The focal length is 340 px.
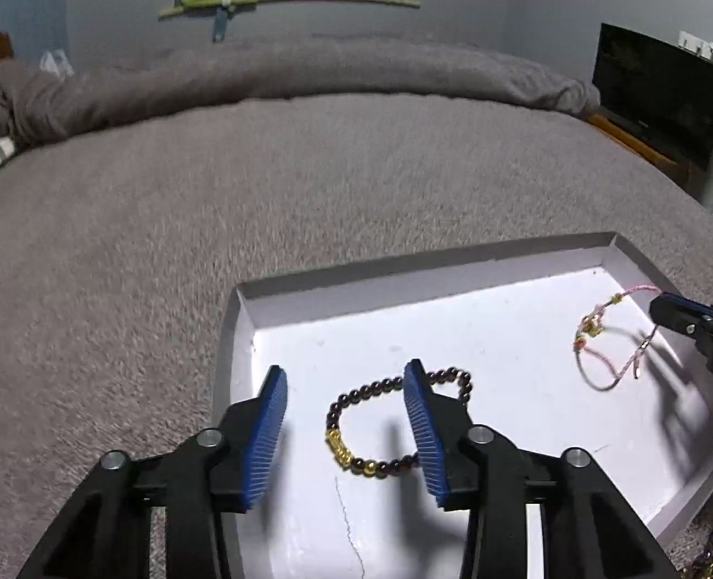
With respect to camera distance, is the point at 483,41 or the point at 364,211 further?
the point at 483,41

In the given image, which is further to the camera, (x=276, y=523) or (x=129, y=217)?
(x=129, y=217)

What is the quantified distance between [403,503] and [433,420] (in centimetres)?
6.0

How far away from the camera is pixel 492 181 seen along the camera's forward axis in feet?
1.103

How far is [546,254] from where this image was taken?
0.208 m

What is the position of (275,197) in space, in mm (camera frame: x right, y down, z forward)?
(-74, -83, 294)

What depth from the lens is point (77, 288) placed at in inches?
7.79

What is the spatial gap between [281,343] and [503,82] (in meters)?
0.795

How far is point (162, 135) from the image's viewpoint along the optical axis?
1.443 ft

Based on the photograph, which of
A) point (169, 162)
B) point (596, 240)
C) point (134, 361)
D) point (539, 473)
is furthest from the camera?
point (169, 162)

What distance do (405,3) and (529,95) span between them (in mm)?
1620

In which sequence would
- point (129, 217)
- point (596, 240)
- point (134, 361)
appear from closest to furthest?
point (134, 361), point (596, 240), point (129, 217)

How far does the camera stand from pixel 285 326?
186 mm

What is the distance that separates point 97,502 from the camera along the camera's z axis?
4.9cm

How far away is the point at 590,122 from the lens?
1.055 meters

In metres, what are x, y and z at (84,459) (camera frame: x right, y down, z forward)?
(-0.137, 0.087, 0.113)

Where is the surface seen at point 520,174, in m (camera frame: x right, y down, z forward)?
(0.201, -0.140, 0.362)

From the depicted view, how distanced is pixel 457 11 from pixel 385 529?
2.584m

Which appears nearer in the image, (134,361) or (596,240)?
(134,361)

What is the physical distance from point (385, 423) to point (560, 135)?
0.657 meters

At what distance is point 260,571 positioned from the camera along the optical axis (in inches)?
3.33

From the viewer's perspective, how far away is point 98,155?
40.3 centimetres

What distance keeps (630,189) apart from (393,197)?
0.412 meters
